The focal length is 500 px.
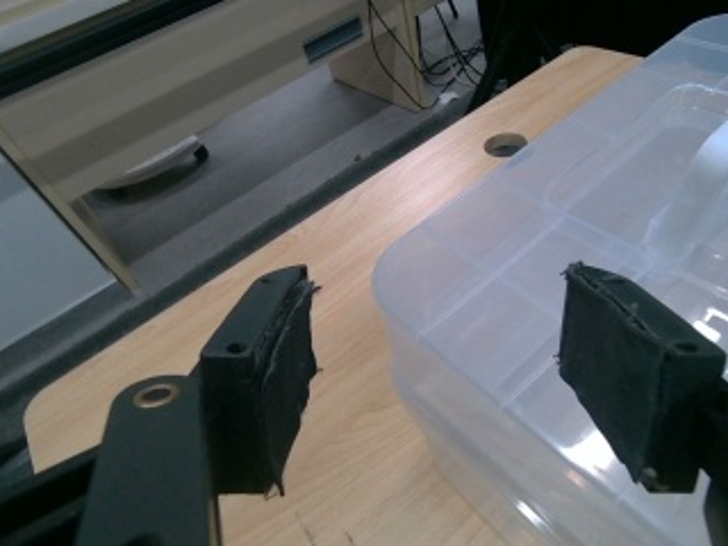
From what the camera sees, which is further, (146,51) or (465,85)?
(465,85)

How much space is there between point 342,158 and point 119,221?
83.2 cm

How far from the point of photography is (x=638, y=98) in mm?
288

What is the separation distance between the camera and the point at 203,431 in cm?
6.2

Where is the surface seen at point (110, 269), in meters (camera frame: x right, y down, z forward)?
(-0.716, -0.010, 1.428)

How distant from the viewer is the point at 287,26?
4.683 feet

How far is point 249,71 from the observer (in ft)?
4.68

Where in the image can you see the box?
(631, 274)

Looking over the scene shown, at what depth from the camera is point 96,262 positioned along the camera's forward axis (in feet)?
4.58

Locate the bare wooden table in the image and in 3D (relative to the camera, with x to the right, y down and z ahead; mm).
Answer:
[360,244], at (-3, -29, 503)

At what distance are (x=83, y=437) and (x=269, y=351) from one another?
0.42 metres

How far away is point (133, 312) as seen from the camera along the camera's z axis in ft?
4.76

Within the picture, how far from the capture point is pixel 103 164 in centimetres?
131.6

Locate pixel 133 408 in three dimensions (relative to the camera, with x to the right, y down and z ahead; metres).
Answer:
(-0.030, 0.018, 0.066)

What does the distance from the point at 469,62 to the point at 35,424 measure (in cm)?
189.6

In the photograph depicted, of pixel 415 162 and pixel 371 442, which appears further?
pixel 415 162

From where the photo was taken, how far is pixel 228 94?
4.667ft

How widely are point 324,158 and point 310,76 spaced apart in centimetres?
72.3

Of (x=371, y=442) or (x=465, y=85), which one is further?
(x=465, y=85)

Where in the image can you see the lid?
(588, 214)
